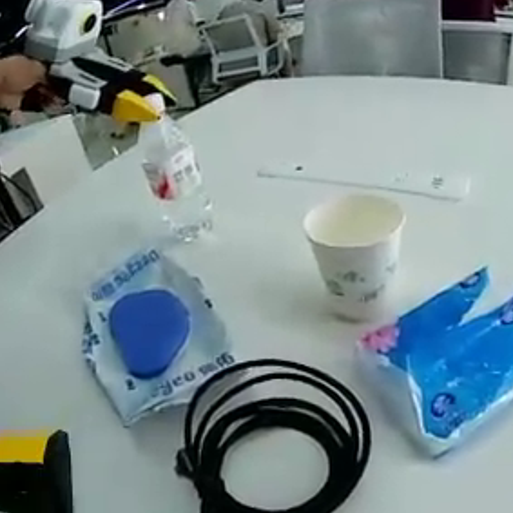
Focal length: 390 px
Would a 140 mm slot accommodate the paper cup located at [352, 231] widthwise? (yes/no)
yes
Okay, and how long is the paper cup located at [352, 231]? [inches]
3.8
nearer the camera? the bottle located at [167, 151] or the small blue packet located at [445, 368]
small blue packet
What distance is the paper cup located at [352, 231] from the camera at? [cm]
29.6
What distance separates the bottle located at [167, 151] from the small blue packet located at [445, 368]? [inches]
13.4
